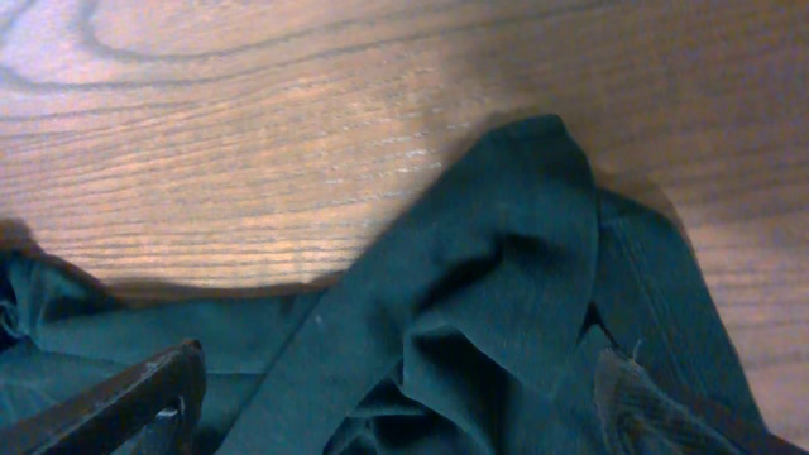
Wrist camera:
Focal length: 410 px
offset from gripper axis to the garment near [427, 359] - right: 0.4 in, down: 1.6 in
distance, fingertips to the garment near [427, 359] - 2.5 in
